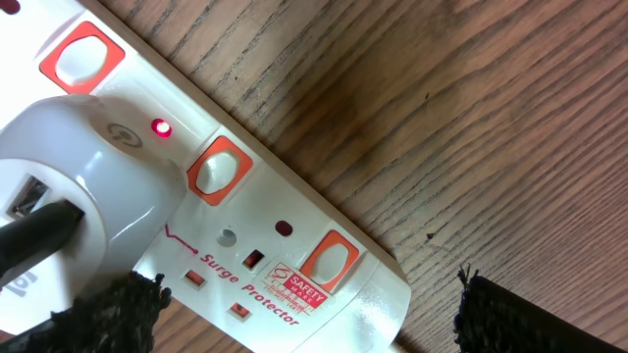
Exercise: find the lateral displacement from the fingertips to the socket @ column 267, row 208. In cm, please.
left 1.6 cm
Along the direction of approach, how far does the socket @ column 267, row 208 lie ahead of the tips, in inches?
1.1 in
